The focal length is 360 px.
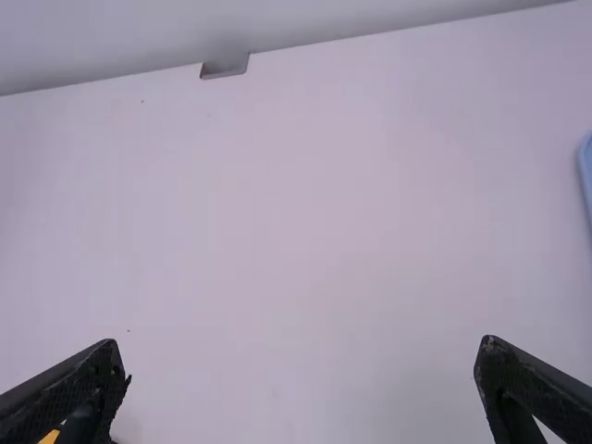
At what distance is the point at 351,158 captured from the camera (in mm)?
348

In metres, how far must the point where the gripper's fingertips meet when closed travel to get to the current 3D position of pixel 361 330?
0.201

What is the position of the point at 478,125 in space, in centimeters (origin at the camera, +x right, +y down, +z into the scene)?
(16.4, -9.1, 32.6)

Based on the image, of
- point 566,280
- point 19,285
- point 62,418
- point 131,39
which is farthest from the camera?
point 131,39

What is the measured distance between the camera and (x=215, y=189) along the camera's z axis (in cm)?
37.8

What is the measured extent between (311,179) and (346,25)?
20.9 centimetres

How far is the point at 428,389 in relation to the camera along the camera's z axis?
0.255 meters

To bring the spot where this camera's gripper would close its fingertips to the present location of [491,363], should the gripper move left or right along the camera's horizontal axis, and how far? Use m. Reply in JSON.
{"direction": "right", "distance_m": 0.046}

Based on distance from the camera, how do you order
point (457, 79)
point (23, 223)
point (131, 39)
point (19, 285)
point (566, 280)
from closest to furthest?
1. point (566, 280)
2. point (457, 79)
3. point (19, 285)
4. point (23, 223)
5. point (131, 39)

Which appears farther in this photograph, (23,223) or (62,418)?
(23,223)

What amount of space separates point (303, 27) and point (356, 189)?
22.9cm

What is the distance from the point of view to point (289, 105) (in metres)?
0.396

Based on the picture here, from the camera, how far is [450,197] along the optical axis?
306 millimetres

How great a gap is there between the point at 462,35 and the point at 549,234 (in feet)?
0.744

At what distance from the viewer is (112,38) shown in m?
0.474

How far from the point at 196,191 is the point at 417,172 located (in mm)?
223

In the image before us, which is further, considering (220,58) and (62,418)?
(220,58)

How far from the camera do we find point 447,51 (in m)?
0.368

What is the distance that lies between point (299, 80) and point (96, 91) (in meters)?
0.303

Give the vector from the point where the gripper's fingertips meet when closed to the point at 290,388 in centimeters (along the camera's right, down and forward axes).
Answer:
(-0.6, 9.1, 18.6)

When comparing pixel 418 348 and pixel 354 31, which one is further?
pixel 354 31

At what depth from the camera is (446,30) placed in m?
0.380

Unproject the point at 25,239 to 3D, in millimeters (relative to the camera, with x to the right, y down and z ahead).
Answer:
(-324, 15, 428)

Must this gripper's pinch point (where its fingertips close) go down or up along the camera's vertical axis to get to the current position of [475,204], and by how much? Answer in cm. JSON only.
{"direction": "up", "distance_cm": 5.3}

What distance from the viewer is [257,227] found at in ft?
1.137

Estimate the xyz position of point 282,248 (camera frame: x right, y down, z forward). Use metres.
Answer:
(-0.013, 0.020, 0.330)

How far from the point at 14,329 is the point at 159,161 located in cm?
23.4
